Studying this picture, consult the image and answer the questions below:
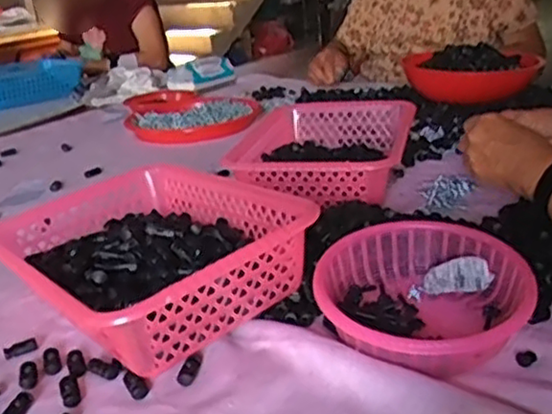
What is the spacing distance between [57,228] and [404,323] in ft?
1.215

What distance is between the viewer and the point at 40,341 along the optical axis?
1.925ft

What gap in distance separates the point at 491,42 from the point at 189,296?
1093mm

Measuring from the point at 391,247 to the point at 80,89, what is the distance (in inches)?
43.47

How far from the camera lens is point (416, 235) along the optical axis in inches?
23.70

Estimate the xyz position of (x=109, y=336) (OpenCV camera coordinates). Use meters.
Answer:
(-0.115, 0.090, 0.473)

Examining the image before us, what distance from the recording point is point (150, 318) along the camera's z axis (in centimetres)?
47.7

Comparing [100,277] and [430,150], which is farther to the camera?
[430,150]

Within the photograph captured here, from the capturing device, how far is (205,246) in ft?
1.963

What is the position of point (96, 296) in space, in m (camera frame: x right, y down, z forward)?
(-0.145, 0.072, 0.549)

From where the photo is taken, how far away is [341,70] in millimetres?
1360

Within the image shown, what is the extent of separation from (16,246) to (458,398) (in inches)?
17.67

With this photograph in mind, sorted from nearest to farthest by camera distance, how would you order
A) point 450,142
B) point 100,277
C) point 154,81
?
point 100,277
point 450,142
point 154,81

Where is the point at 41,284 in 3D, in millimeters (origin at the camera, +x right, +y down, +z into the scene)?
(-185, 61, 540)

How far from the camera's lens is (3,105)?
1.451m

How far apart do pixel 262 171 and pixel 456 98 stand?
48.3 centimetres

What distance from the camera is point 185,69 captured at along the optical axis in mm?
1455

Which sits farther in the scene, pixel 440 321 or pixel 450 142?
pixel 450 142

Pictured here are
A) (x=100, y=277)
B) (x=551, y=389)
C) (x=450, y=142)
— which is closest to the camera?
(x=551, y=389)

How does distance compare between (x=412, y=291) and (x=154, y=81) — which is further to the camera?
(x=154, y=81)

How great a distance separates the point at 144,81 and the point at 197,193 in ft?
2.890

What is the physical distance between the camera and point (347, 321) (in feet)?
1.627

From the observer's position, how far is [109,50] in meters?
1.805
